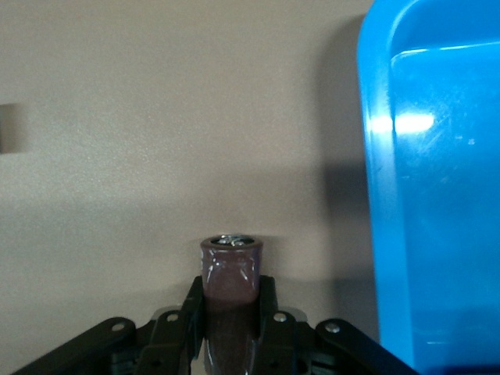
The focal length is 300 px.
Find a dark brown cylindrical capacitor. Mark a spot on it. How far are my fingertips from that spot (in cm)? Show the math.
Where the fingertips would meet: at (233, 305), depth ≈ 16.4 cm
Dark brown cylindrical capacitor: at (231, 255), depth ≈ 13.1 cm
Forward = object depth − fingertip depth = 13.1 − 16.4 = -3.3 cm
Right of the fingertips ≈ 0.1 cm
Down from the fingertips ≈ -3.4 cm
Distance = √(forward² + right² + down²) = √((-3.3)² + 0.1² + (-3.4)²) = 4.7 cm
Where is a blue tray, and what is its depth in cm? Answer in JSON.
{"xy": [430, 52], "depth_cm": 15.2}
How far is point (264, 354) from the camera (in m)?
0.089
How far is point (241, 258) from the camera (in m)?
0.132
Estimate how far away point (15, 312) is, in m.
0.161
